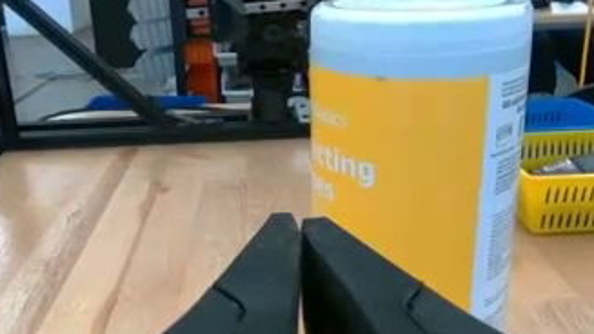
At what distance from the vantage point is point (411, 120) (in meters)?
0.271

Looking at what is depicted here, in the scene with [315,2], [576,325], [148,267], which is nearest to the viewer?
[576,325]

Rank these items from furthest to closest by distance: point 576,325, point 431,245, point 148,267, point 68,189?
point 68,189 → point 148,267 → point 576,325 → point 431,245

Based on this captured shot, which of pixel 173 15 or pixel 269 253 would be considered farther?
pixel 173 15

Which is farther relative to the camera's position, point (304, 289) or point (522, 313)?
point (522, 313)

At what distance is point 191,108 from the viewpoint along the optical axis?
2.761 feet

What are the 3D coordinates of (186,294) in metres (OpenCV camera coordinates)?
(-0.085, 0.096, 0.444)

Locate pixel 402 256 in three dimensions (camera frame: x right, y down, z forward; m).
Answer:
(0.050, 0.043, 0.297)

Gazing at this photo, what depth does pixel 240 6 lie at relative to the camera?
559mm

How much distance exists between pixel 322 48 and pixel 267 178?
37.5 cm

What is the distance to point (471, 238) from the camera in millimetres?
294

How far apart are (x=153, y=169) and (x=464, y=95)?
0.491 meters

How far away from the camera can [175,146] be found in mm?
767

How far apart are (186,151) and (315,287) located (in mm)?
670

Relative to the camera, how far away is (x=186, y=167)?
688 mm

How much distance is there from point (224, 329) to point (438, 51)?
0.217 m

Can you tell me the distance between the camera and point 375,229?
296 mm

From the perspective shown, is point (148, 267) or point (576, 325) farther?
point (148, 267)

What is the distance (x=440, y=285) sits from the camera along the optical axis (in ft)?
0.987

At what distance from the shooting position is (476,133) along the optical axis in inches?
10.76

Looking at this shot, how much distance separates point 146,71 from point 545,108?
7.906 feet

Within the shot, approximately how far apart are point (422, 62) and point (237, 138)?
52.9 cm

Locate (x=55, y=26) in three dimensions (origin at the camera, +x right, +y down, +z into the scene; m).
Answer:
(-0.302, -0.175, 0.701)
